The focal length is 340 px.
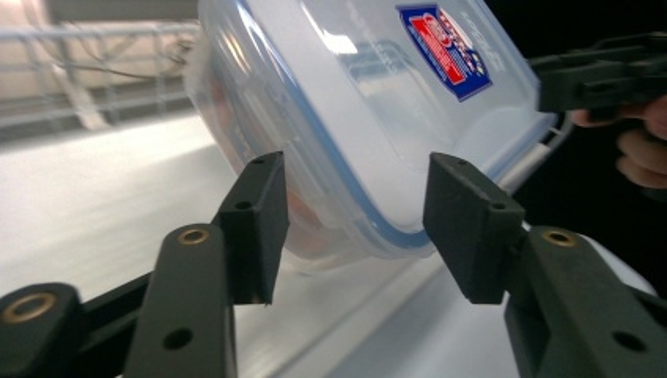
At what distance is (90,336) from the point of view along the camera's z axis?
0.060 meters

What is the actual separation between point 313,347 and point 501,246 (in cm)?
28.0

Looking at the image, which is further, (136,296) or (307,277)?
(307,277)

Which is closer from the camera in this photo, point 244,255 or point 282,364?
point 244,255

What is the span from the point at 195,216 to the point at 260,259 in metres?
0.340

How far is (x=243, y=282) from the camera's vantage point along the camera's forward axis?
0.080 m

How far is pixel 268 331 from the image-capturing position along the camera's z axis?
1.032ft

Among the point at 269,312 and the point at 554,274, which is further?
the point at 269,312

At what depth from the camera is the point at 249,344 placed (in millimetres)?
303

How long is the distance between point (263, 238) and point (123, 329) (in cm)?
3.1

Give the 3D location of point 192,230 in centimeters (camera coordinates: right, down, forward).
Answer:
(-3.0, 0.9, 7.2)

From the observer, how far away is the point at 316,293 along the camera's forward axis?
35.5 cm

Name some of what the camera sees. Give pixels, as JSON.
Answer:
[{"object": "container", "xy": [378, 111]}]

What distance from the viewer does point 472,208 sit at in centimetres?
7.9

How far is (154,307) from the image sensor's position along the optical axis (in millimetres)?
53

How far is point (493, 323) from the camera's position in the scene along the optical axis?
412 millimetres

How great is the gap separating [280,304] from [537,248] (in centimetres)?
30.2

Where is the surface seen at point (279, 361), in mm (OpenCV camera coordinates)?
(-48, 152, 300)
